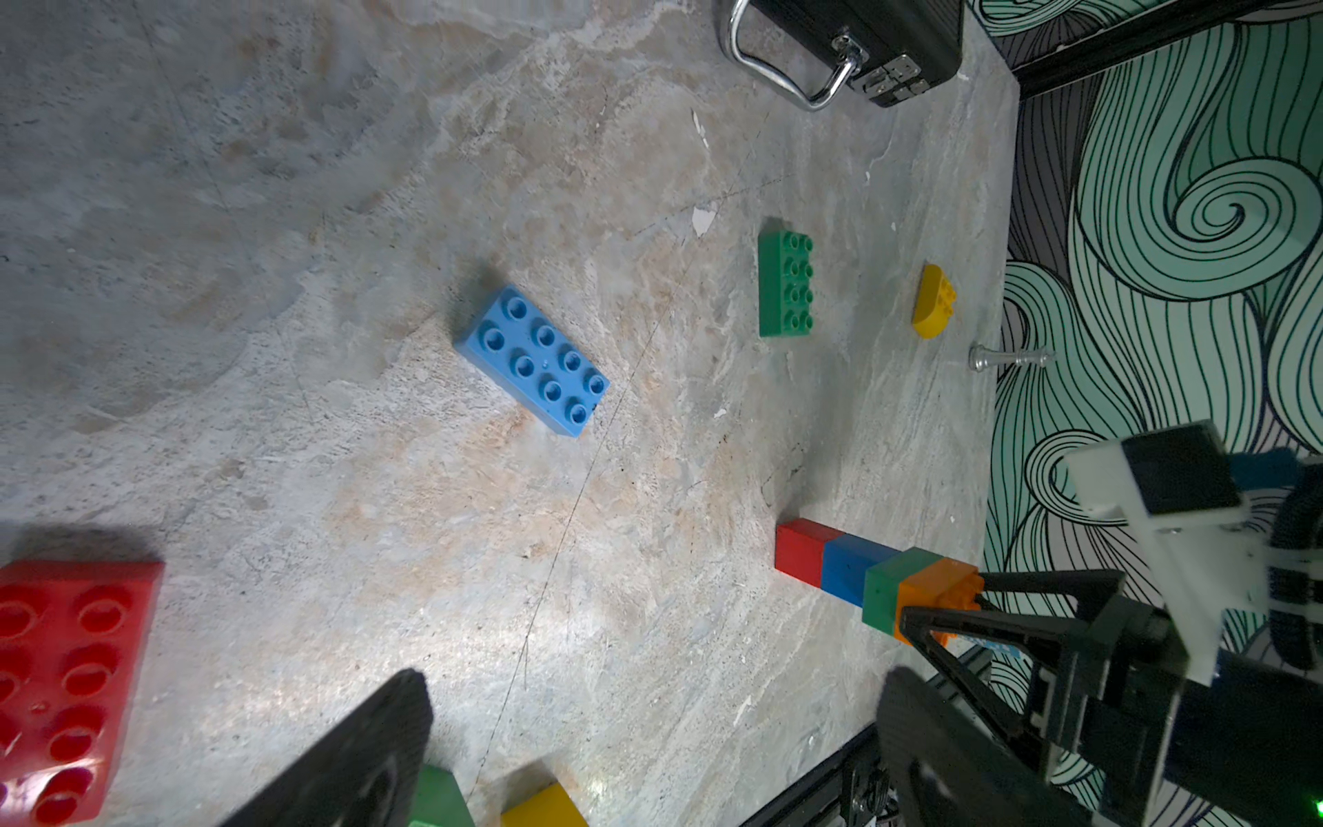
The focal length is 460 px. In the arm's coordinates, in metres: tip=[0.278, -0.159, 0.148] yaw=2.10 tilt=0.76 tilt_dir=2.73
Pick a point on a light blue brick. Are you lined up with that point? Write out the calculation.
Light blue brick: pixel (512, 342)
Going straight down, the gripper lands at: (459, 531)
Gap right in the image ~ 0.016 m
Gap up in the image ~ 0.077 m
Image right, in the arm's axes = (cos(yaw), sin(yaw)) = (cos(2.10), sin(2.10)) = (-0.505, 0.863)
Image up, in the arm's axes = (-sin(yaw), cos(yaw)) = (-0.863, -0.505)
Move = gap right * image right + gap up * image up = 0.016 * (-0.505, 0.863) + 0.077 * (-0.863, -0.505) = (-0.075, -0.025) m
New position = tip + move = (0.278, -0.159) + (-0.075, -0.025) = (0.203, -0.184) m
Distance to move = sqrt((-0.075)**2 + (-0.025)**2) = 0.079 m
Lined up (within 0.02 m)? 0.079 >= 0.02, so no
